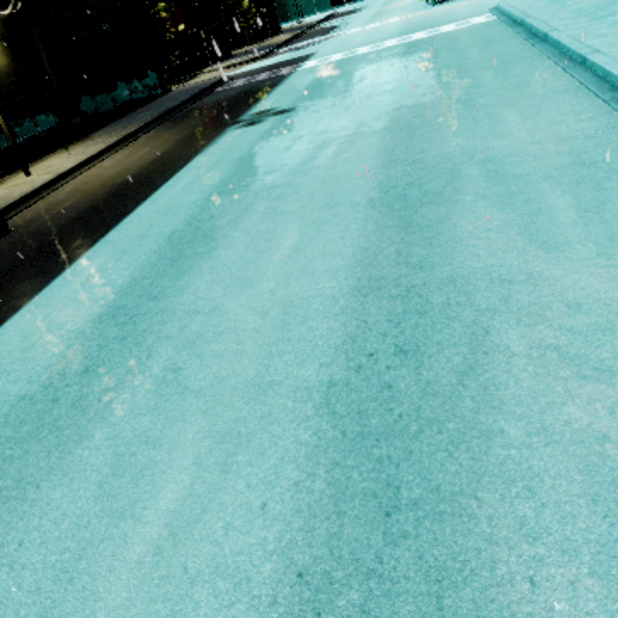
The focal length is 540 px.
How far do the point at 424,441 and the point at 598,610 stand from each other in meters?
1.56

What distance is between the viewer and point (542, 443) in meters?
4.15

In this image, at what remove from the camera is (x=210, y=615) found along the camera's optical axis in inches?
133

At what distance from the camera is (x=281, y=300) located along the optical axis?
6929 millimetres

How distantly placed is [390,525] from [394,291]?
327 cm

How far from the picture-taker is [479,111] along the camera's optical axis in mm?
12840

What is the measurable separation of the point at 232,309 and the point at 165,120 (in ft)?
67.0

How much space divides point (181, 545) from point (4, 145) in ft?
71.0

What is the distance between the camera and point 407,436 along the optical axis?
4446 mm

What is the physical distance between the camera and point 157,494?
4369 mm

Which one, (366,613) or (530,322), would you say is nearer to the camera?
(366,613)

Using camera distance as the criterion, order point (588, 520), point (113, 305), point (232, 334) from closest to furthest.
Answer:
point (588, 520) < point (232, 334) < point (113, 305)

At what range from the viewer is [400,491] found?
398 cm

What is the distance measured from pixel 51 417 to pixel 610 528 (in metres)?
5.11

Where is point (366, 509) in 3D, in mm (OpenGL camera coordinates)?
(389, -1426, -3888)

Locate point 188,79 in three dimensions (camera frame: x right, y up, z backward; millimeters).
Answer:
(-9067, 16849, -39791)

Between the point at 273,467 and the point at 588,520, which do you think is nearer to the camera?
the point at 588,520

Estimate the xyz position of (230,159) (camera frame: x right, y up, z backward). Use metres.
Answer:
(-2.18, 4.02, -14.65)

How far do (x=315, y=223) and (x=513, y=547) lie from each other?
6.34m

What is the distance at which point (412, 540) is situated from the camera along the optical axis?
362 cm

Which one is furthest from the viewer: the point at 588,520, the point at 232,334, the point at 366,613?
the point at 232,334

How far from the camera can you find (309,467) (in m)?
4.34
